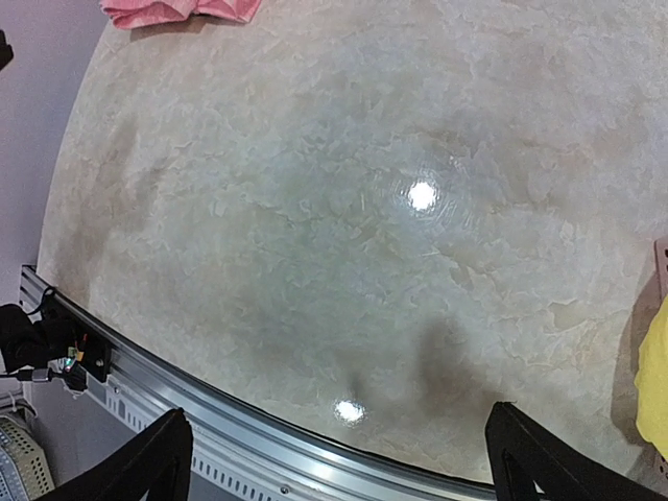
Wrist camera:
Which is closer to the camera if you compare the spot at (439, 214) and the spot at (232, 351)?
spot at (439, 214)
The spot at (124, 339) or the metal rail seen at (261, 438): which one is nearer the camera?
metal rail seen at (261, 438)
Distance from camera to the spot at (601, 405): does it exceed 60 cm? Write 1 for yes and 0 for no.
0
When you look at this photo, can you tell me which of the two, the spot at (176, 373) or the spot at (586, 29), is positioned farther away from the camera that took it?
spot at (176, 373)
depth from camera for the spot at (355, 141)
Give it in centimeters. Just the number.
34.3
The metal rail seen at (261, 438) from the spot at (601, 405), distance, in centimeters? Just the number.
37.0
